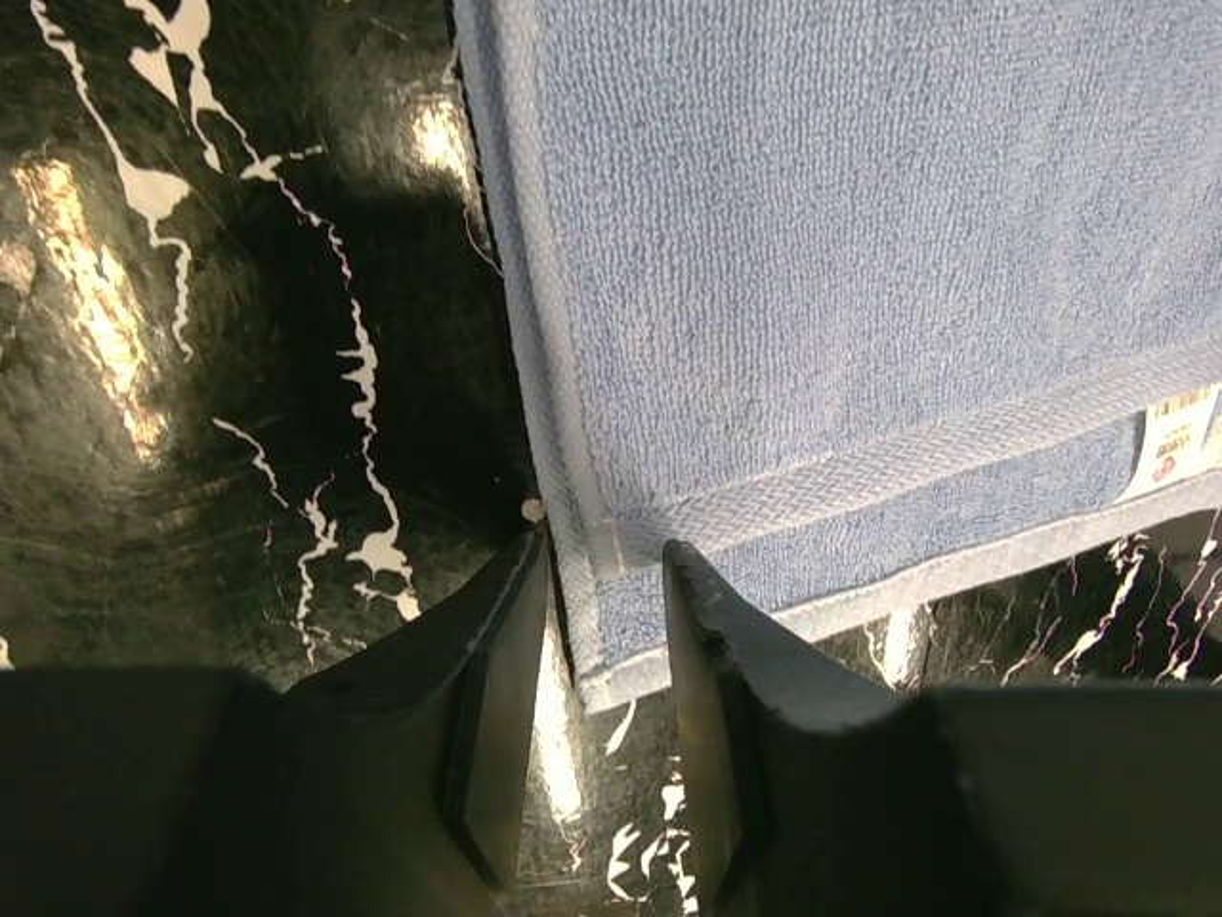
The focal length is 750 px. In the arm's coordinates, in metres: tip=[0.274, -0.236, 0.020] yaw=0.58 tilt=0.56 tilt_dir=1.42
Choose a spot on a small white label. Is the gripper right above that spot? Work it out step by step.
Small white label: at (1177, 421)
Going straight down, the gripper lands at: (591, 544)
Offset right in the picture ≈ 0.172 m
Offset up in the picture ≈ 0.006 m
Picture right, in the arm's axes = (cos(yaw), sin(yaw)) = (cos(0.58), sin(0.58)) = (0.836, 0.548)
Picture up, in the arm's axes = (-sin(yaw), cos(yaw)) = (-0.548, 0.836)
Move = offset right × picture right + offset up × picture up = 0.172 × (0.836, 0.548) + 0.006 × (-0.548, 0.836) = (0.141, 0.099) m
Target = tip + move = (0.274, -0.236) + (0.141, 0.099) = (0.415, -0.137) m
Length of the move = √(0.141² + 0.099²) = 0.172 m
Lined up (within 0.02 m)? 0.172 ≥ 0.02, so no
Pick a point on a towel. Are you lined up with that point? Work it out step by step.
Towel: at (863, 268)
Going straight down, the gripper lands at: (591, 544)
Offset right in the picture ≈ 0.058 m
Offset up in the picture ≈ 0.054 m
Picture right, in the arm's axes = (cos(yaw), sin(yaw)) = (cos(0.58), sin(0.58)) = (0.836, 0.548)
Picture up, in the arm's axes = (-sin(yaw), cos(yaw)) = (-0.548, 0.836)
Move = offset right × picture right + offset up × picture up = 0.058 × (0.836, 0.548) + 0.054 × (-0.548, 0.836) = (0.019, 0.077) m
Target = tip + move = (0.274, -0.236) + (0.019, 0.077) = (0.293, -0.159) m
Length of the move = √(0.019² + 0.077²) = 0.079 m
Lined up (within 0.02 m)? 0.079 ≥ 0.02, so no
